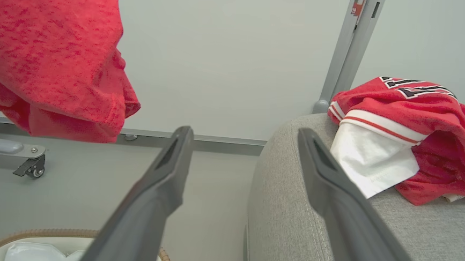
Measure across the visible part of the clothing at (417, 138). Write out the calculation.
True span ≈ 13.7 cm
Opposite edges: (413, 203), (421, 81)
Apparent span = √((421 - 413)² + (203 - 81)²) = 122 px
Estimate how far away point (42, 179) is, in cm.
68.2
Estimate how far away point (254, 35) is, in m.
0.638
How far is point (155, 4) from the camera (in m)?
0.598
